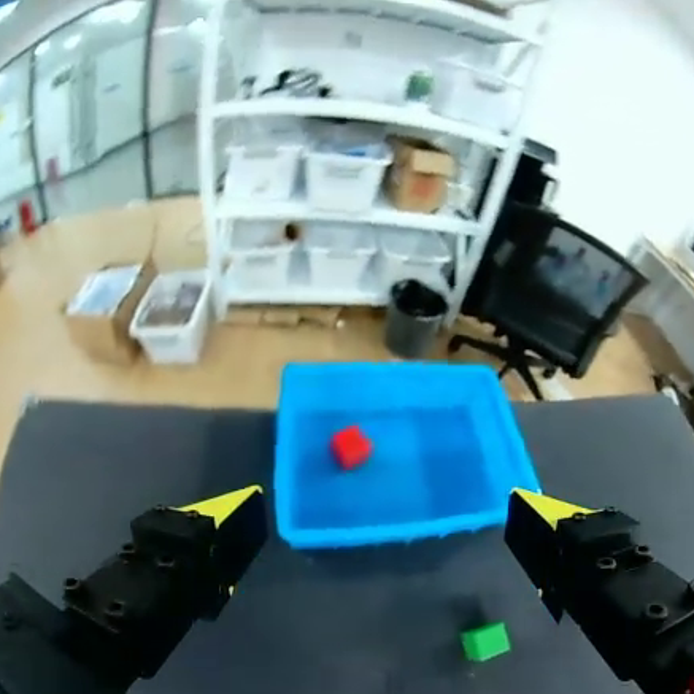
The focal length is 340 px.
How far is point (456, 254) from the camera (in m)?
1.53
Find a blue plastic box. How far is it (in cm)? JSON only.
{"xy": [447, 461], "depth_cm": 35.8}
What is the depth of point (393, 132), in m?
1.25
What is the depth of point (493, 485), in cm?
33.8
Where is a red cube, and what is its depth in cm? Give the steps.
Location: (351, 448)
Edge pixels: (334, 456), (368, 439)
Size in pixels = sqrt((368 - 334)**2 + (456 - 439)**2) = 38 px
Actual size ~ 3.7 cm
Depth = focal length * actual size / size in pixels = 340 * 3.7 / 38 = 33.1 cm
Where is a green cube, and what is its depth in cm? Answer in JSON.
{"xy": [486, 640], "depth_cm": 20.7}
